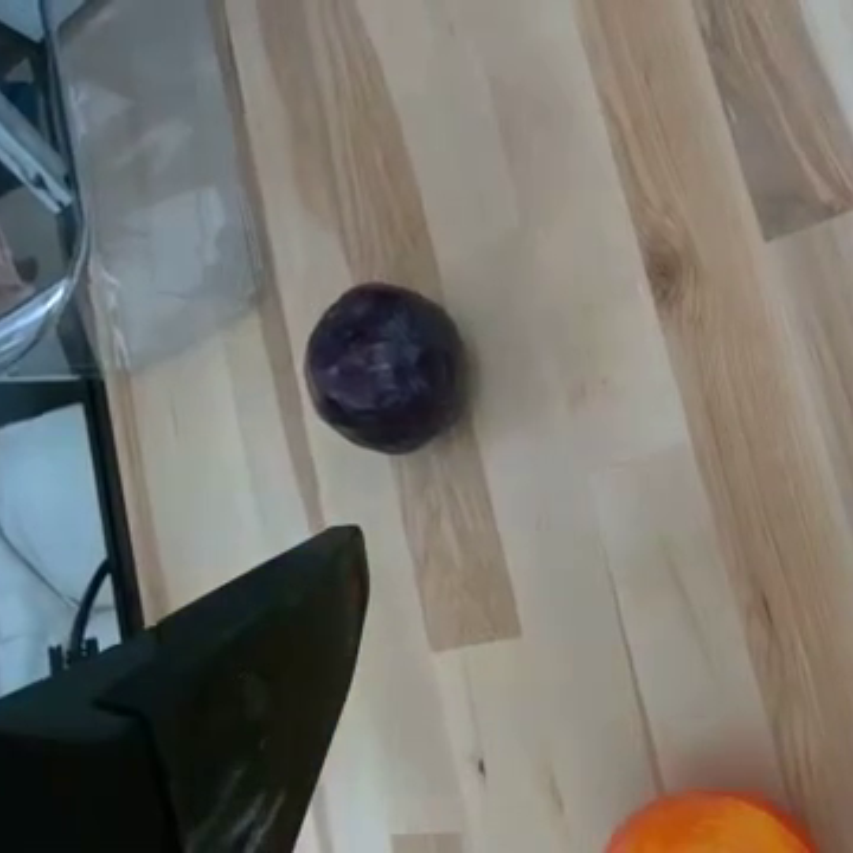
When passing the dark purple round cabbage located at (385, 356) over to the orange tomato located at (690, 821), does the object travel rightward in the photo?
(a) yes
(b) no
(a) yes

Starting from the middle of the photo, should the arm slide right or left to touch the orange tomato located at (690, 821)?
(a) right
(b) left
(a) right

